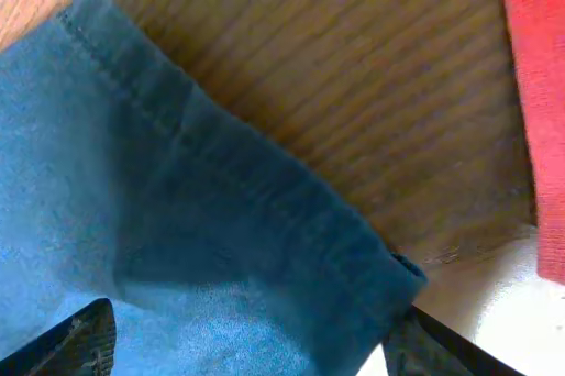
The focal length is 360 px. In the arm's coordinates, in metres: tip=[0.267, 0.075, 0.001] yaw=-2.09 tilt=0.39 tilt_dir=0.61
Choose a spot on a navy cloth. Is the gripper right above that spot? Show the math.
Navy cloth: at (90, 188)
Going straight down, the gripper lands at: (254, 311)
Error right in the image ≈ -0.054 m
Error up in the image ≈ 0.032 m
Image right, in the arm's axes = (cos(yaw), sin(yaw)) = (cos(-2.09), sin(-2.09)) = (-0.496, -0.868)
Image up, in the arm's axes = (-sin(yaw), cos(yaw)) = (0.868, -0.496)
Move = error right × image right + error up × image up = -0.054 × (-0.496, -0.868) + 0.032 × (0.868, -0.496) = (0.055, 0.031) m
New position = tip + move = (0.267, 0.075) + (0.055, 0.031) = (0.322, 0.106) m
Length of the move = √(0.055² + 0.031²) = 0.063 m
Lined up (within 0.02 m)? 0.063 ≥ 0.02, so no
